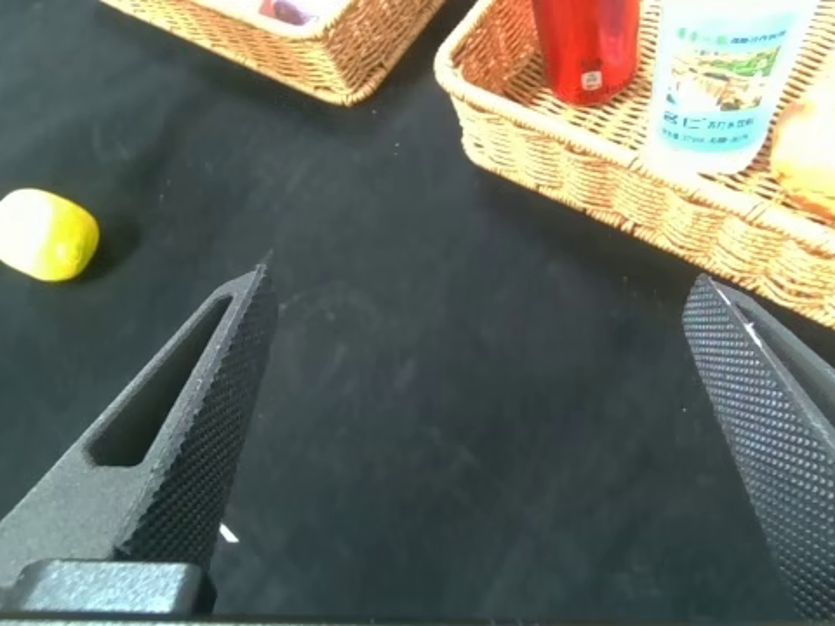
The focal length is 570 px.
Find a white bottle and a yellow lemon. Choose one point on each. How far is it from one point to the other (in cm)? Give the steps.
White bottle: at (729, 42), depth ≈ 22.6 cm
Yellow lemon: at (42, 233), depth ≈ 39.8 cm
Difference across the image ≈ 40.2 cm
Depth difference = 39.8 − 22.6 = 17.2 cm
Straight-line distance = √(difference across the image² + depth difference²) = √(40.2² + 17.2²) = 43.7 cm
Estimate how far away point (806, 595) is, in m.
0.085
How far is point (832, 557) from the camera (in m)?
0.080
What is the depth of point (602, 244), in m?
0.320
